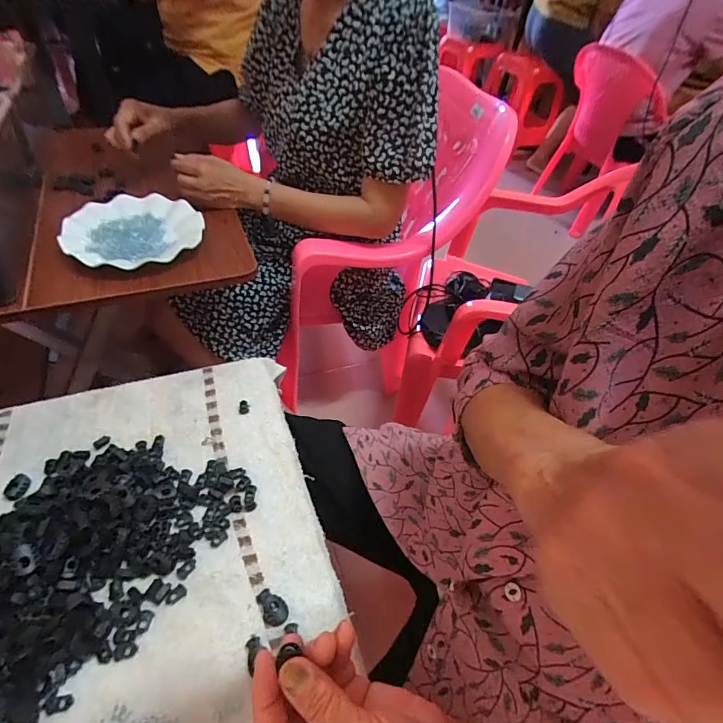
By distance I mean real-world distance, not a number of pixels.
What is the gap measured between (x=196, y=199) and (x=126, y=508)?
503 mm

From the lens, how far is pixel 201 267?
1.904 ft

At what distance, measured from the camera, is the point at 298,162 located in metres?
0.702

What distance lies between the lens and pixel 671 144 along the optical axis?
0.213 m

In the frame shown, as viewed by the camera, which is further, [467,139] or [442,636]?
[467,139]

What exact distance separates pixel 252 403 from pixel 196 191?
393 mm

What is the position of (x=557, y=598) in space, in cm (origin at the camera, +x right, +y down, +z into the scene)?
(6.2, 7.5, 13.0)

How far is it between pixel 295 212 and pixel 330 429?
371 mm

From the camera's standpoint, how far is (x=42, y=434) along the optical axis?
420 millimetres

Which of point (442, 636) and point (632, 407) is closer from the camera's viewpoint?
point (632, 407)

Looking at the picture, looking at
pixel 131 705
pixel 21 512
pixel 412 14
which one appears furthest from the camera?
pixel 412 14

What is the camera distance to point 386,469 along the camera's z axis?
515 millimetres

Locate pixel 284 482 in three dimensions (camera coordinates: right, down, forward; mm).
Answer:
(-76, 119, 407)

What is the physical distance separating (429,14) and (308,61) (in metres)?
0.201

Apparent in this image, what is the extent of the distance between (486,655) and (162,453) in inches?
13.71

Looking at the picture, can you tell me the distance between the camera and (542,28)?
2.094 meters

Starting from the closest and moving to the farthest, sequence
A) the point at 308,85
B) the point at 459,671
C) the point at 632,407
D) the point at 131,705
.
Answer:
the point at 632,407
the point at 131,705
the point at 459,671
the point at 308,85

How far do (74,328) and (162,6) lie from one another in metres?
0.937

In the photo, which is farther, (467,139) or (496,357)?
(467,139)

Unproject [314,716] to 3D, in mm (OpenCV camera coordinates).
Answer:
(-26, 200, 234)

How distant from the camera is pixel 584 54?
1.561 m

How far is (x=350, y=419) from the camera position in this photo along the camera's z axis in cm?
99.4

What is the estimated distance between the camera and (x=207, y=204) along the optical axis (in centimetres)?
67.5
